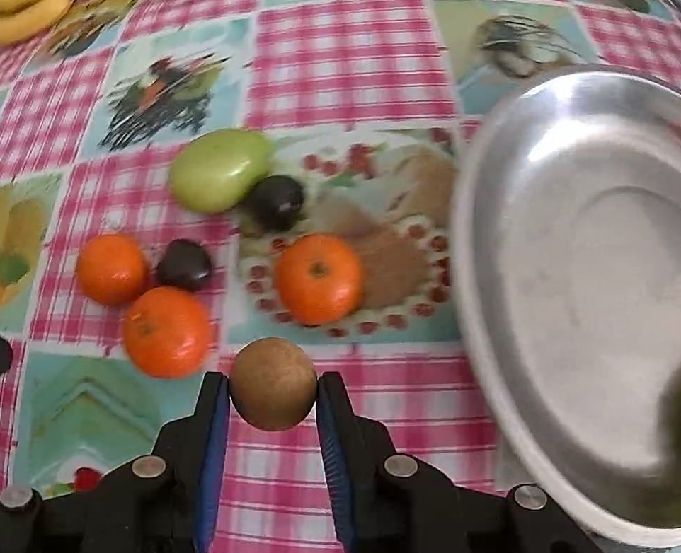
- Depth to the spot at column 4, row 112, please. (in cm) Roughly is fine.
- Around 29 centimeters.
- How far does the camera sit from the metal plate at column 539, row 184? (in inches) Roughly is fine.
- Around 8 inches.
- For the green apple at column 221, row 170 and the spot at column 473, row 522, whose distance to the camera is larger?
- The green apple at column 221, row 170.
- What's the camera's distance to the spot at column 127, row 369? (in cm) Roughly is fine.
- Around 19 centimeters.
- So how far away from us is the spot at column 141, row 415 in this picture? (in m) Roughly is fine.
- Around 0.18 meters.
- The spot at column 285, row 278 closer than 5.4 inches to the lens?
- No.
